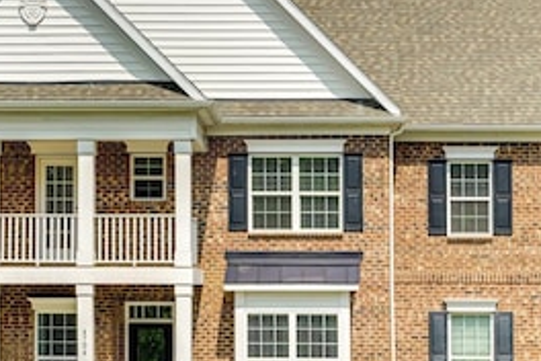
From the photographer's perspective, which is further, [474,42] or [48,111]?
[474,42]

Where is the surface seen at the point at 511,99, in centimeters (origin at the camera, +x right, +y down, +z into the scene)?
(503, -169, 2591)

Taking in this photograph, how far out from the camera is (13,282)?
23.3 meters

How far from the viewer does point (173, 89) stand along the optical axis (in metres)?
23.1

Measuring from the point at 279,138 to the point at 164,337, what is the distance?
15.6 feet

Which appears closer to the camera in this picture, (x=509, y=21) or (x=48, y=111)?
(x=48, y=111)

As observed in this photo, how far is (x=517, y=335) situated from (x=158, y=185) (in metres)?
7.92

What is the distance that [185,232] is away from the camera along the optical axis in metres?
23.1

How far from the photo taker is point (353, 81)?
24.8 metres

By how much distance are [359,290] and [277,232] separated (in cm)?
199

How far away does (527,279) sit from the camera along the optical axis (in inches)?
997

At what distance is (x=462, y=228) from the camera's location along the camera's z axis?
84.0ft

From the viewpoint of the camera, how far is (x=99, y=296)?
83.3 ft

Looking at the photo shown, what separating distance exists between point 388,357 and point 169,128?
6.37 metres

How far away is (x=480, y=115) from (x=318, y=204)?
3.85 meters

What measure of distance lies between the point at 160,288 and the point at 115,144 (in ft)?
10.1

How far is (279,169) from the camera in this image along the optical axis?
82.4ft

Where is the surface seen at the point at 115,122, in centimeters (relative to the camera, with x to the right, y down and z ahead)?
(-286, -108, 2316)

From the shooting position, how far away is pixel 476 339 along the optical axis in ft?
83.0

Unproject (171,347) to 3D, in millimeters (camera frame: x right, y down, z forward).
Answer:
(-2040, 3432, 25717)
